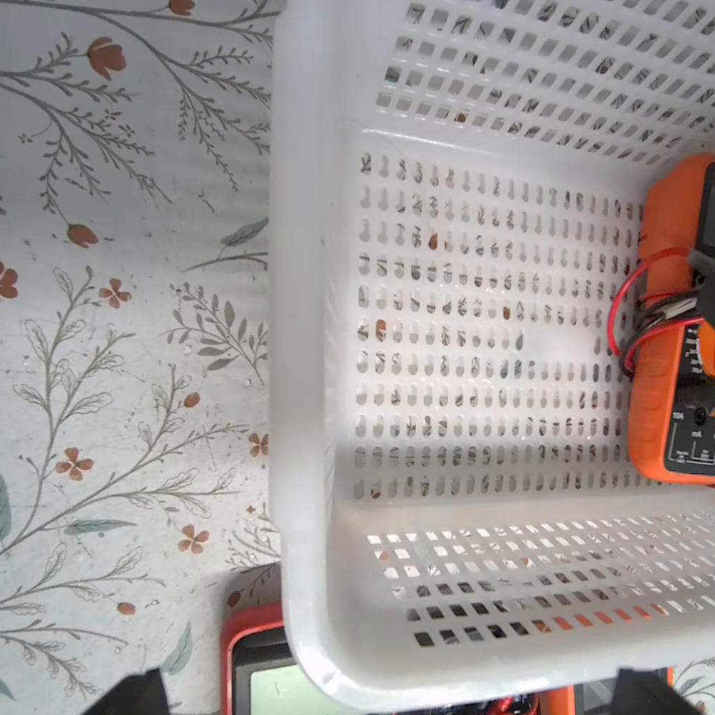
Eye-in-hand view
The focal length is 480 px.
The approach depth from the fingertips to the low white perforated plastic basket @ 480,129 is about 23.0 cm.
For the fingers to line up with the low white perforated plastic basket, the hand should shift 5.2 cm right.
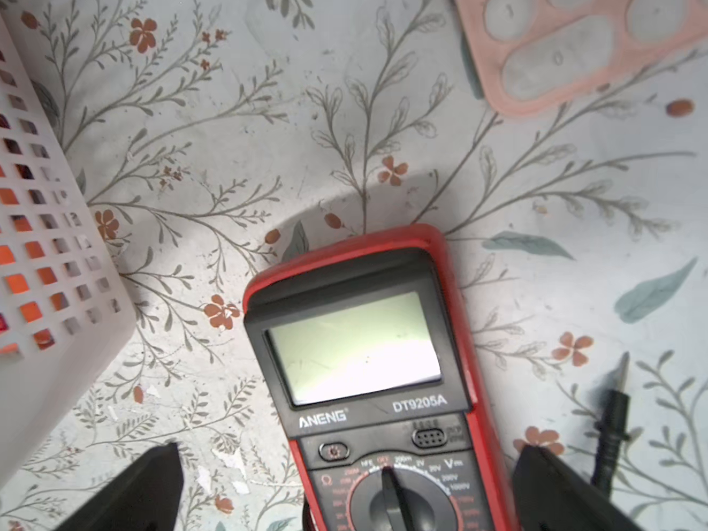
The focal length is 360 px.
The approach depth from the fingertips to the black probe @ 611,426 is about 4.2 cm.
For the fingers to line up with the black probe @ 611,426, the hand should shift 10.6 cm right.
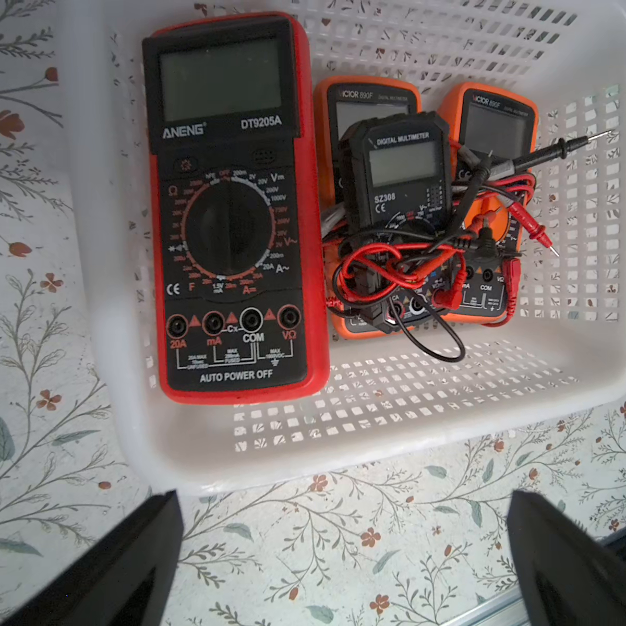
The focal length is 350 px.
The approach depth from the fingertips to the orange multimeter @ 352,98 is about 21.4 cm.
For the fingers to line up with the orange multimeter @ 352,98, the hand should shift 0.9 cm right.
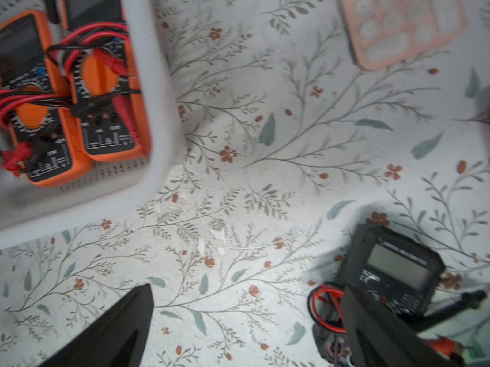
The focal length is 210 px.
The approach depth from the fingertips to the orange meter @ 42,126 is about 17.0 cm.
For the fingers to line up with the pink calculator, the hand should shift 13.4 cm right.
